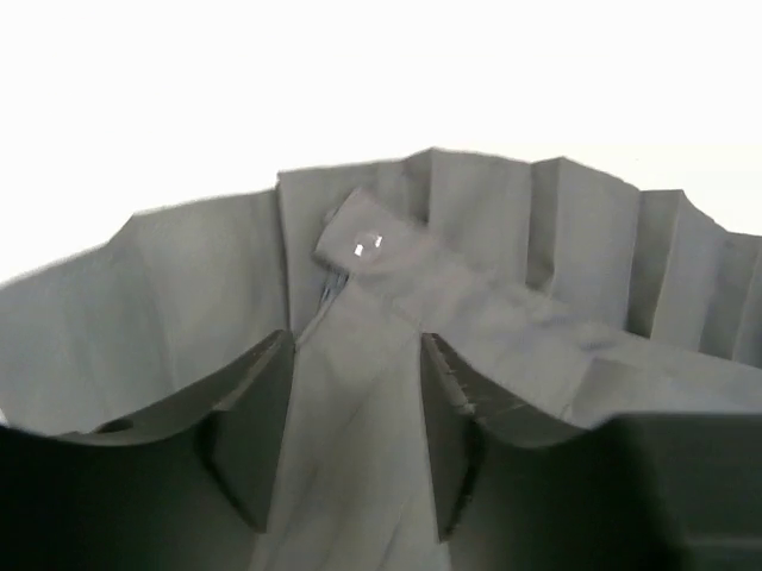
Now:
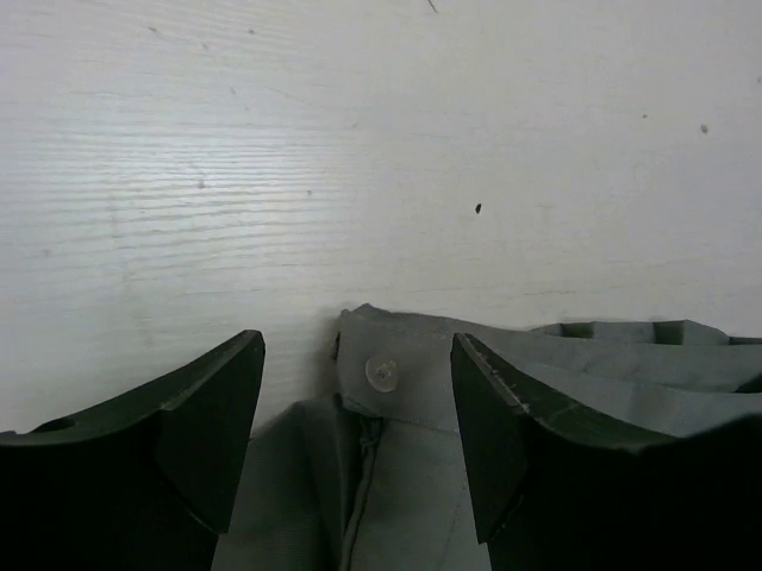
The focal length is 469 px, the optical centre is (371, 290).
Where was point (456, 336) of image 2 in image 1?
on the gripper
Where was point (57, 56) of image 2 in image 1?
out of view
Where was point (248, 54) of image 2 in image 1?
out of view
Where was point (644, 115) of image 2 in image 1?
out of view
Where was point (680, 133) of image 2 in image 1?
out of view
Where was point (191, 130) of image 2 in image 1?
out of view
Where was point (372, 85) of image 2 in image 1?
out of view
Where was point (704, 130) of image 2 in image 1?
out of view
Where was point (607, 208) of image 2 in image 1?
out of view
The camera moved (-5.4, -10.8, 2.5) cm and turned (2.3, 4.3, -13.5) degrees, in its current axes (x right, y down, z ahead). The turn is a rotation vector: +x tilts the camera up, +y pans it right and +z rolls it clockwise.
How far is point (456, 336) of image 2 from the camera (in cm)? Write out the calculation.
Match in image 1: it moves with the camera, so can't triangulate
Depth ~ 14.0 cm
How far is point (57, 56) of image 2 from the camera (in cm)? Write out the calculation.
Match in image 1: out of view, so can't triangulate
Depth ~ 15.9 cm
